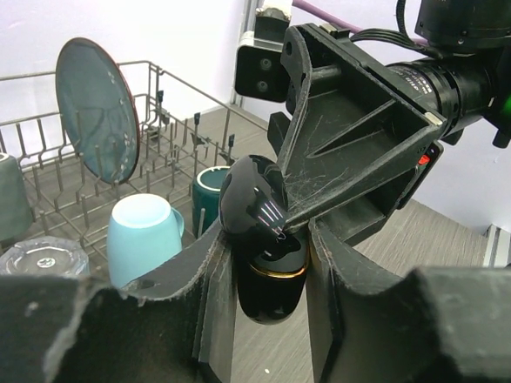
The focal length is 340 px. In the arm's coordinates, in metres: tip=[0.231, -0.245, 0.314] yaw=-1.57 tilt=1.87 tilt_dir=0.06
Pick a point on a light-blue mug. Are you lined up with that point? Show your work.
Light-blue mug: pixel (145, 227)
Going straight down, the gripper lands at: (271, 221)
Error right in the image ≈ -0.100 m
Error up in the image ≈ 0.139 m
Image right, in the arm's axes = (cos(yaw), sin(yaw)) = (cos(-1.57), sin(-1.57)) = (0.001, -1.000)
Image up, in the arm's axes = (-sin(yaw), cos(yaw)) = (1.000, 0.001)
Move = error right · image right + error up · image up = -0.100 · (0.001, -1.000) + 0.139 · (1.000, 0.001) = (0.139, 0.100) m
New position = tip + move = (0.231, -0.245) + (0.139, 0.100) = (0.370, -0.145) m
Distance to move = √(0.139² + 0.100²) = 0.171 m
Lined up (within 0.02 m)? 0.171 ≥ 0.02, so no
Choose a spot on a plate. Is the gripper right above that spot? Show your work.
Plate: pixel (96, 99)
Going straight down, the gripper lands at: (271, 221)
Error right in the image ≈ -0.233 m
Error up in the image ≈ 0.344 m
Image right, in the arm's axes = (cos(yaw), sin(yaw)) = (cos(-1.57), sin(-1.57)) = (0.001, -1.000)
Image up, in the arm's axes = (-sin(yaw), cos(yaw)) = (1.000, 0.001)
Move = error right · image right + error up · image up = -0.233 · (0.001, -1.000) + 0.344 · (1.000, 0.001) = (0.344, 0.233) m
New position = tip + move = (0.231, -0.245) + (0.344, 0.233) = (0.575, -0.012) m
Distance to move = √(0.344² + 0.233²) = 0.415 m
Lined up (within 0.02 m)? 0.415 ≥ 0.02, so no
